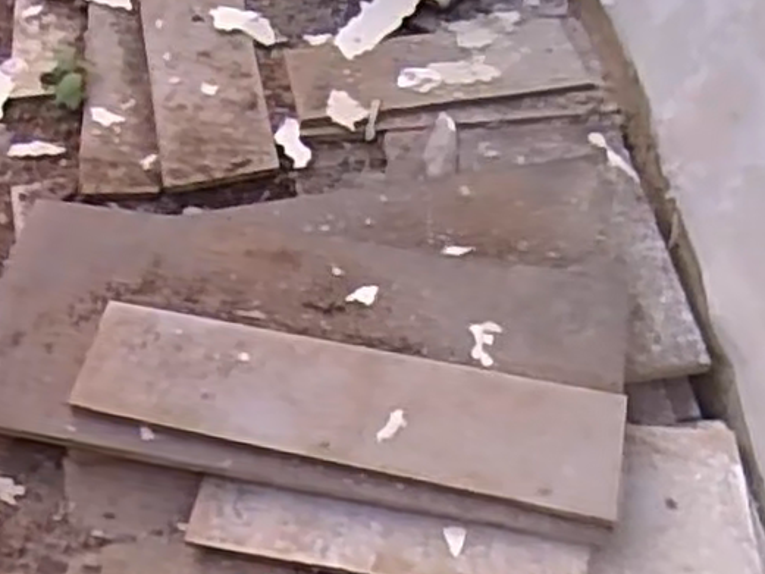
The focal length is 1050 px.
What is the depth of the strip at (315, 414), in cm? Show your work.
Endpoints: (84, 354), (623, 459)
True span ≈ 28.3 cm
Span in the image = √((623 - 84)² + (459 - 354)²) = 549 px
Distance from the camera = focal length × true span / span in the image = 1050 × 28.3 / 549 = 54.1 cm
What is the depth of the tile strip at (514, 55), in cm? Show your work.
Endpoints: (289, 86), (577, 49)
True span ≈ 19.7 cm
Span in the image = √((577 - 289)² + (86 - 49)²) = 290 px
Distance from the camera = focal length × true span / span in the image = 1050 × 19.7 / 290 = 71.3 cm
